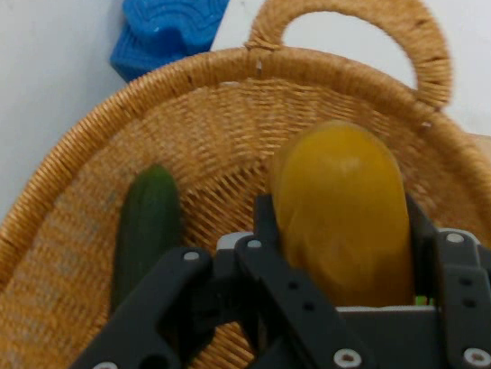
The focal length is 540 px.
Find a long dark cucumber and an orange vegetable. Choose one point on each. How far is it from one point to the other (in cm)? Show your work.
Long dark cucumber: pixel (148, 225), depth: about 31.5 cm
Orange vegetable: pixel (340, 189), depth: about 15.4 cm
Gap across the image: about 8.8 cm
Depth gap = 31.5 - 15.4 = 16.1 cm
Total distance = sqrt(gap across the image^2 + depth gap^2) = sqrt(8.8^2 + 16.1^2) = 18.3 cm
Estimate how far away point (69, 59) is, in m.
0.49
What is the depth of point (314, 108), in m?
0.32
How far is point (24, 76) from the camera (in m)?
0.44
